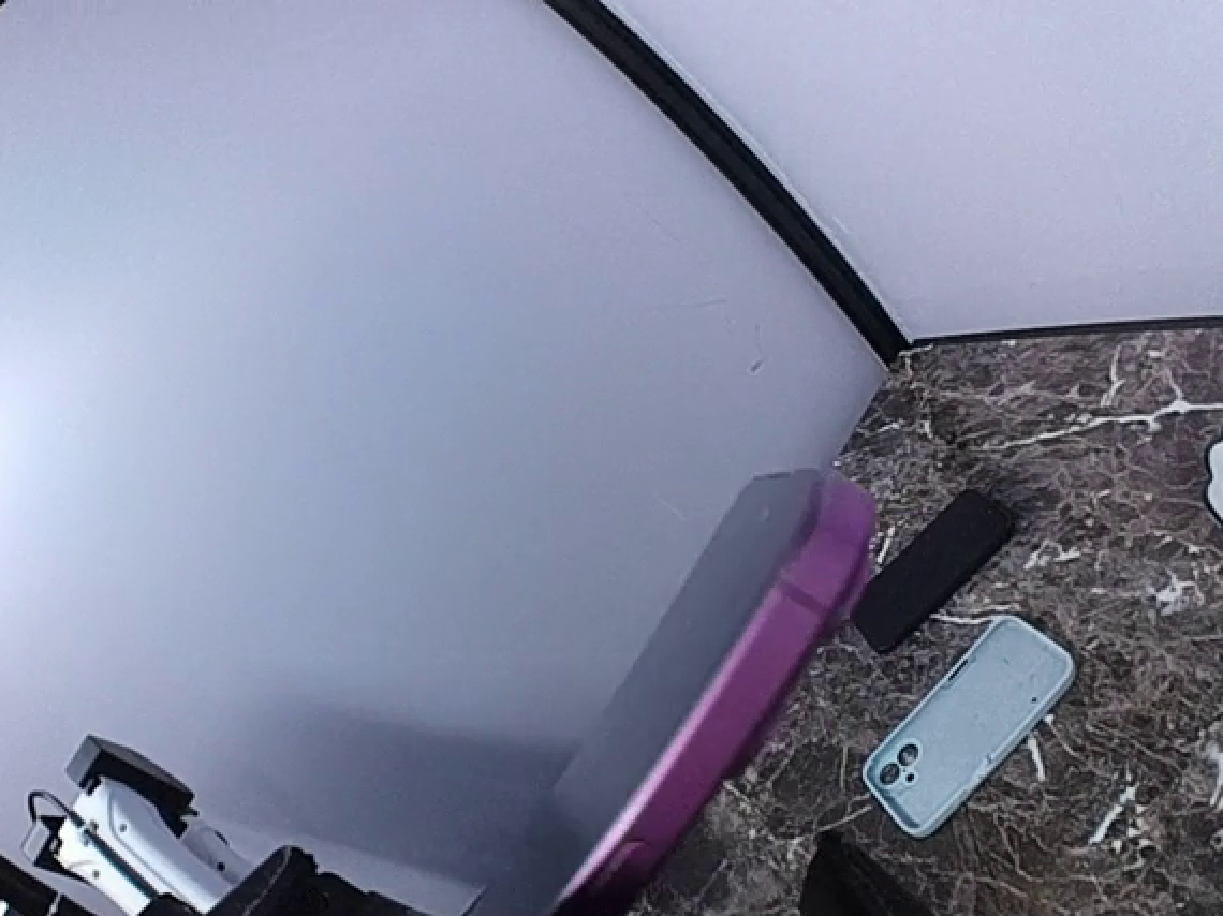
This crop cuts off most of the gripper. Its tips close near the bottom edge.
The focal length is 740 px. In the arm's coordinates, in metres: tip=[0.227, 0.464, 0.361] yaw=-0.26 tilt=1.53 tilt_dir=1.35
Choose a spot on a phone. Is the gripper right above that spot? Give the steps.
Phone: at (1015, 670)
Where the gripper would land: below the image
Offset right in the image: about 0.071 m
Offset up in the image: about 0.254 m
Image right, in the arm's axes = (cos(yaw), sin(yaw)) = (cos(-0.26), sin(-0.26)) = (0.966, -0.257)
Image up, in the arm's axes = (-sin(yaw), cos(yaw)) = (0.257, 0.966)
Move = offset right * image right + offset up * image up = 0.071 * (0.966, -0.257) + 0.254 * (0.257, 0.966) = (0.134, 0.227) m
Target = tip + move = (0.227, 0.464) + (0.134, 0.227) = (0.361, 0.691) m
Distance to move = sqrt(0.134^2 + 0.227^2) = 0.264 m
Lined up (within 0.02 m)? 0.264 >= 0.02, so no
